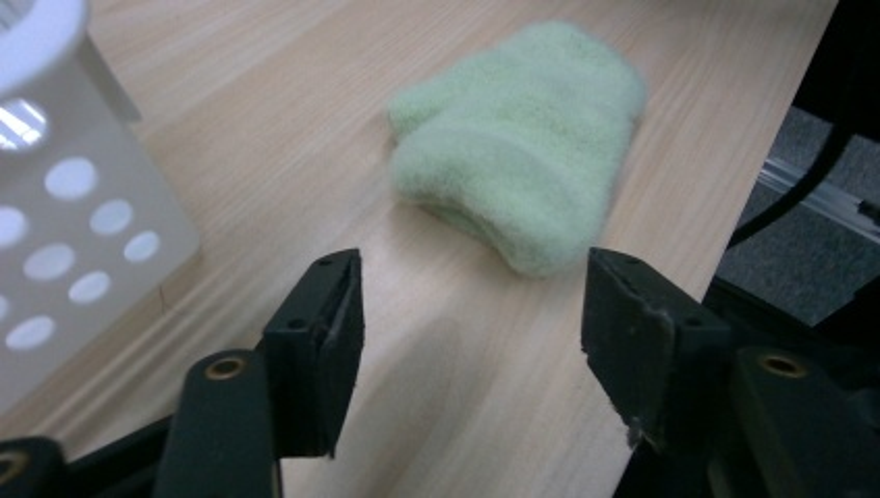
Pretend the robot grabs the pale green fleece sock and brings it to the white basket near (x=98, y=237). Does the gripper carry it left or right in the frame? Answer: left
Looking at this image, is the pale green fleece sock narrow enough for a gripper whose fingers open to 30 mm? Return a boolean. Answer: False
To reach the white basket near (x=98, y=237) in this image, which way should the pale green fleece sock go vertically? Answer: down
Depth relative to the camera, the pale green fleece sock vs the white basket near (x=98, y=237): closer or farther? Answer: farther
